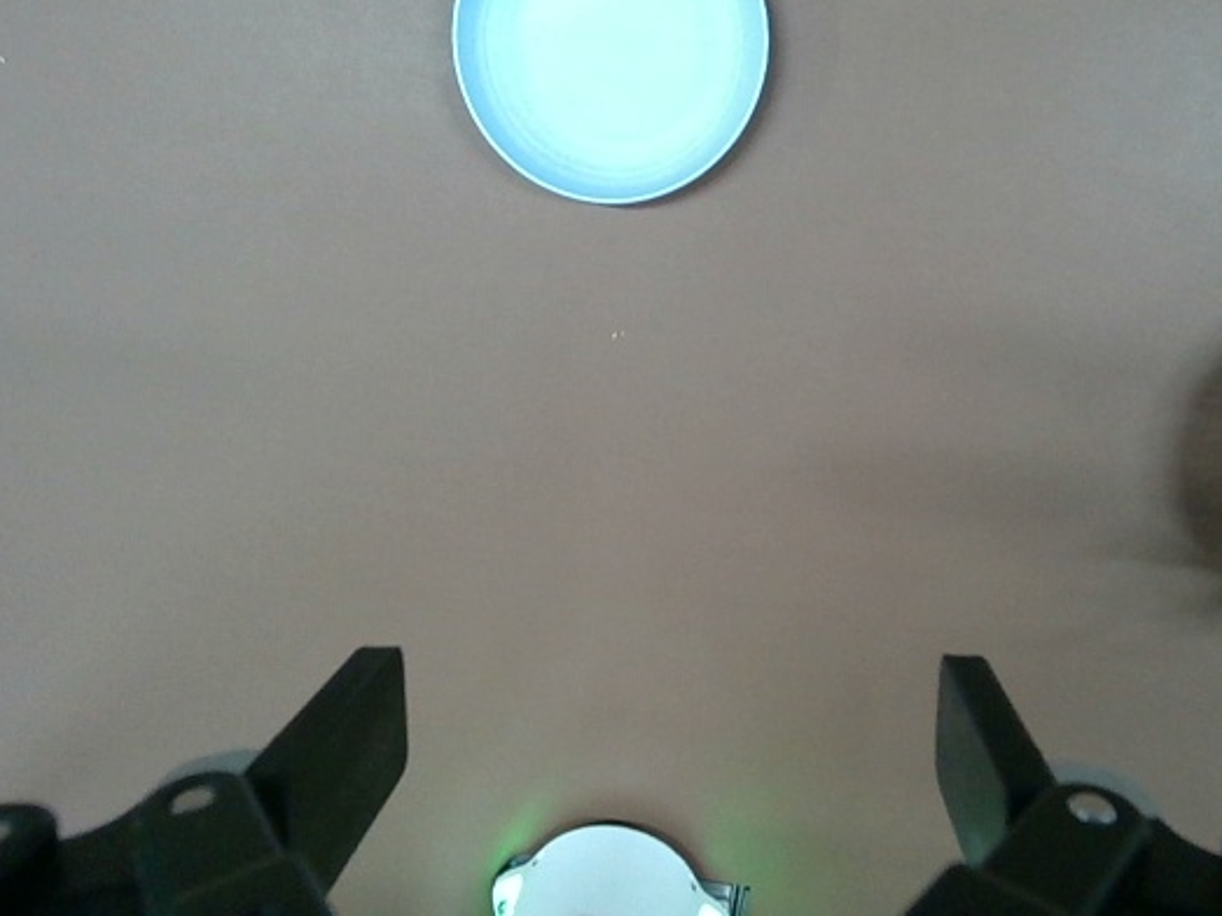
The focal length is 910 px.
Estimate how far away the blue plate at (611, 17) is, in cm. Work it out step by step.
Real span: about 19.9 cm
Edges: (454, 36), (767, 36)
Apparent span = 767 - 454 = 313 px
Distance from the camera = focal length * real span / apparent span = 910 * 19.9 / 313 = 57.9 cm
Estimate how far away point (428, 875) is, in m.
0.730
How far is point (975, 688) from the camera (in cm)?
13.4
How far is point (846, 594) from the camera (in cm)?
66.0
